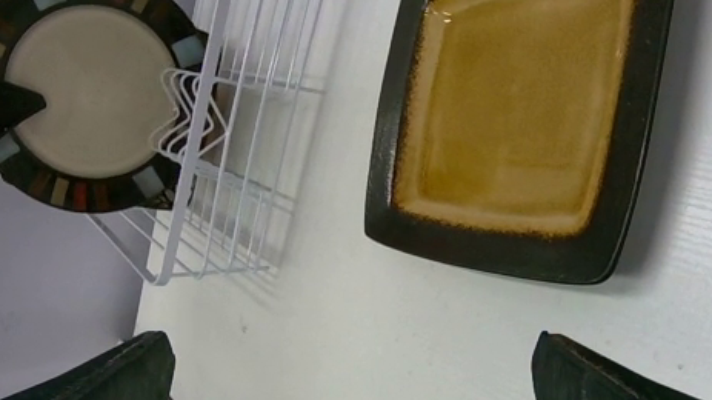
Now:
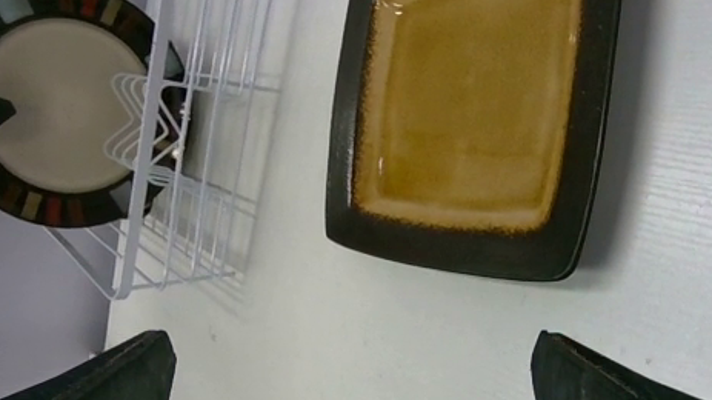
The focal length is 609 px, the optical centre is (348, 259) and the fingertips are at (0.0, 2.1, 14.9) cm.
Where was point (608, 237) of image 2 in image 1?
[645, 245]
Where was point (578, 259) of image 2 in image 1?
[616, 265]
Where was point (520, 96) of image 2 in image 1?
[565, 105]
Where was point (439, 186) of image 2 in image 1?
[479, 190]
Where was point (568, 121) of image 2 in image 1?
[612, 131]
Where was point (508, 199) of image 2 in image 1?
[548, 204]
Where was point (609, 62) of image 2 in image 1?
[656, 76]
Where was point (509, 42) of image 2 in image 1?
[556, 53]
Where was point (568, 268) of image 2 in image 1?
[604, 273]
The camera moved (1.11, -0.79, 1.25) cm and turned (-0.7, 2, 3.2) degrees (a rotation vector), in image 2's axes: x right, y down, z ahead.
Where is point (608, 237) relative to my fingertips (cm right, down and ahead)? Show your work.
Same point in image 1: (645, 245)
Lens distortion: small
With the camera's turn undone = (645, 245) rotated by (0.7, -2, -3.2) degrees = (618, 222)
Disparity in y = 222 - 237 = -15 px
Pixels from centre = 222 - 259 = -37 px
Depth = (focal length * move down - pixels from centre * move ahead) / disparity = (609 * (-0.79) - (-37) * 1.25) / (-15) = (-481.11 - (-46.25)) / (-15) = -434.86 / (-15) = 29.0 cm
Right of the camera = (x - centre x) * depth / focal length = (608 - 348) * 29.0 / 609 = 12.4 cm
Down from the camera = (y - centre y) * depth / focal length = (237 - 259) * 29.0 / 609 = -1.0 cm
Offset = (right, down, depth) - fingertips = (12.4, -1.0, 29.0) - (0.0, 2.1, 14.9) = (12.4, -3.1, 14.1) cm
Between the fingers? no
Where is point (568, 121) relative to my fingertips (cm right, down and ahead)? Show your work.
Same point in image 1: (612, 131)
Lens distortion: small, but the parallax is too slight for a reliable depth
Depth by eye ~ 28.7 cm
Right of the camera = (x - centre x) * depth / focal length = (568 - 348) * 28.7 / 609 = 10.4 cm
Down from the camera = (y - centre y) * depth / focal length = (121 - 259) * 28.7 / 609 = -6.5 cm
Offset = (right, down, depth) - fingertips = (10.4, -6.5, 28.7) - (0.0, 2.1, 14.9) = (10.4, -8.6, 13.8) cm
Between the fingers? no
